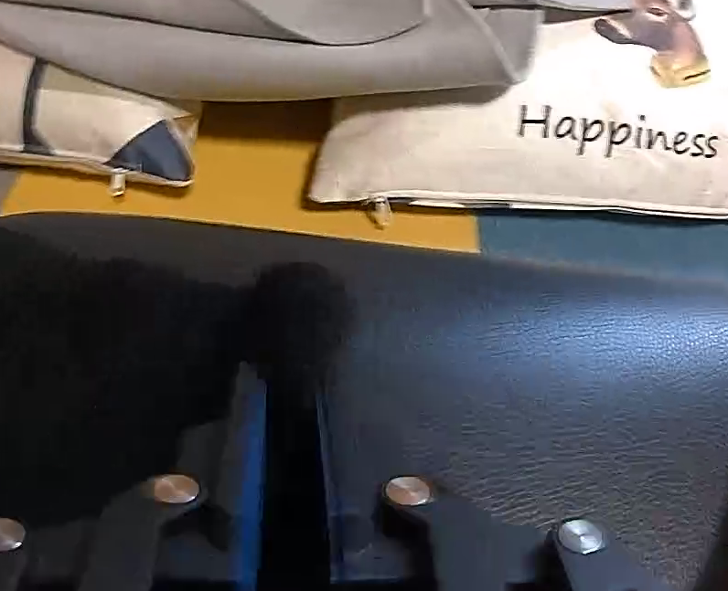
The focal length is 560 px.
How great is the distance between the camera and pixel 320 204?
387 millimetres

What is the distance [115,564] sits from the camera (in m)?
0.061

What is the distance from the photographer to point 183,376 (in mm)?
124

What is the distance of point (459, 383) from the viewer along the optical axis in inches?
5.33

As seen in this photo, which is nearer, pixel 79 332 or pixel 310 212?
pixel 79 332

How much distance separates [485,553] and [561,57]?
349 millimetres

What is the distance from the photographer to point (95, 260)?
143mm

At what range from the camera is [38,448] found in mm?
113

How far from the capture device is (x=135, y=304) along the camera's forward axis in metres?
0.135

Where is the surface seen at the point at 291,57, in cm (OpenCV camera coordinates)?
(-4.3, -14.7, 32.4)

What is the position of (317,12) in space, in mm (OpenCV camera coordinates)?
(-27, -186, 338)

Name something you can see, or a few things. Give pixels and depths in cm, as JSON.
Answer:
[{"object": "grey cloth", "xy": [212, 0], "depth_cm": 32.9}, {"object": "black garment", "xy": [31, 358], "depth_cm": 12.5}, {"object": "dark leather-textured desk", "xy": [608, 365], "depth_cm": 14.3}]

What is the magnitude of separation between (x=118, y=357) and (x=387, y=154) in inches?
10.32

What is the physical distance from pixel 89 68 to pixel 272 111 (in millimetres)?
148

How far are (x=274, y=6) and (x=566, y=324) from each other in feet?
0.951

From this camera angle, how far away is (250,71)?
1.083 feet

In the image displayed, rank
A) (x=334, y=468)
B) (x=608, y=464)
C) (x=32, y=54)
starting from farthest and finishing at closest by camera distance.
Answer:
(x=32, y=54) → (x=608, y=464) → (x=334, y=468)

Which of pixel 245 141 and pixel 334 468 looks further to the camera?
pixel 245 141
